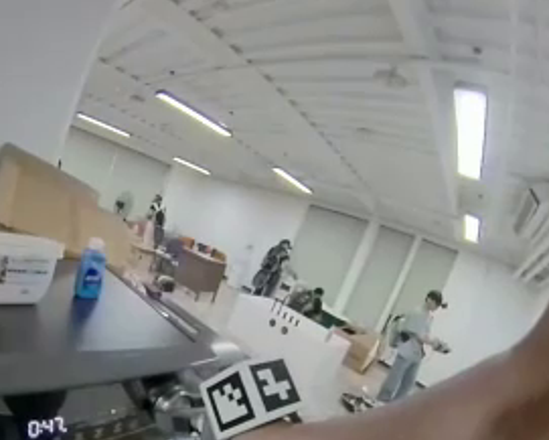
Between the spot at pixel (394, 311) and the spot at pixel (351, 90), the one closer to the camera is the spot at pixel (351, 90).
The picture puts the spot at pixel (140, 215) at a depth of 16.6 ft.
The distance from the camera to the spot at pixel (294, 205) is 17.4 ft.
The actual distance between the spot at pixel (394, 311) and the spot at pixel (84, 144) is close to 20.0 ft.
